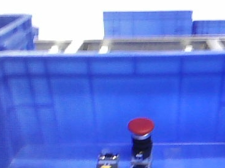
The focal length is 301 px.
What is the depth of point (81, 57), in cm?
44.0
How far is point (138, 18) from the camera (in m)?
1.43
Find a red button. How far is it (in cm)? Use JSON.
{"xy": [140, 127], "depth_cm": 42.8}
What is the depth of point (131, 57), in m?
0.44
